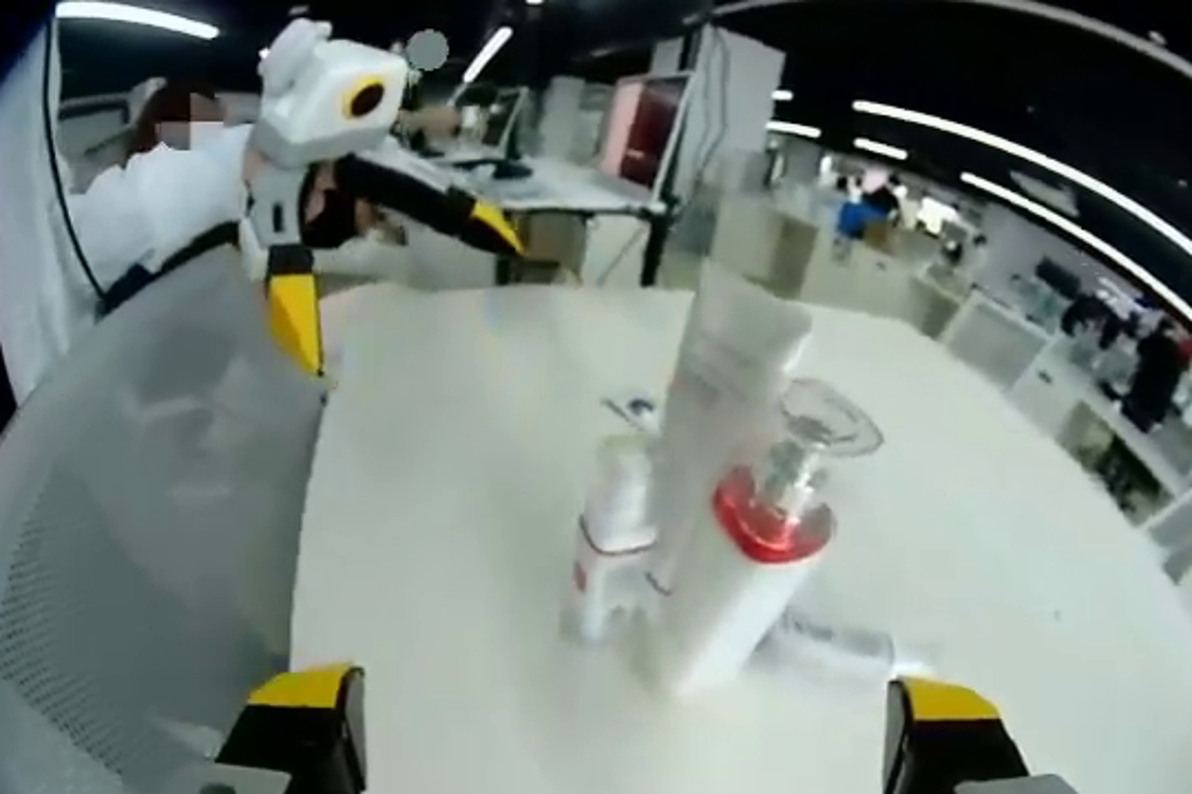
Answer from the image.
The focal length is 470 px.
**Is the bottle @ (613,529) more than 50 millimeters in width? Yes or no?**
No.

**Guess how far the bottle @ (613,529) is from the lens. Measure in mm.**
186 millimeters.

